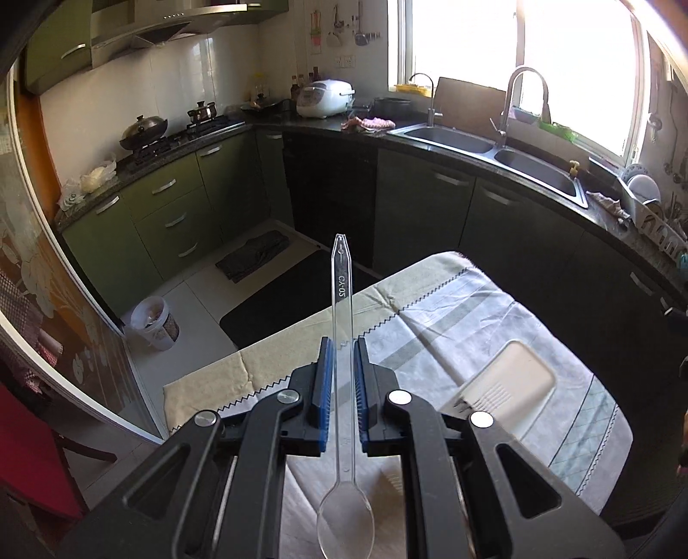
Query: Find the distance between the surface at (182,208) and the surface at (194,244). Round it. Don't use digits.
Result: Twenty-six centimetres.
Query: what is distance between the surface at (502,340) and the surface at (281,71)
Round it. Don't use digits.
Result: Two hundred seven centimetres.
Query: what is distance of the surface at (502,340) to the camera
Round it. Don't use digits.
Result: Thirty-six centimetres.
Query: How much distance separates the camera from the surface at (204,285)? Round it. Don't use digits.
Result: One hundred forty-eight centimetres.
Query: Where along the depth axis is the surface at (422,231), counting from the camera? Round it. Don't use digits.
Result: One hundred one centimetres.
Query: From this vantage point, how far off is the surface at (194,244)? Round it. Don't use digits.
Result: One hundred forty-three centimetres.
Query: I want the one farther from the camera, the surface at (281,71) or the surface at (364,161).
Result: The surface at (281,71).
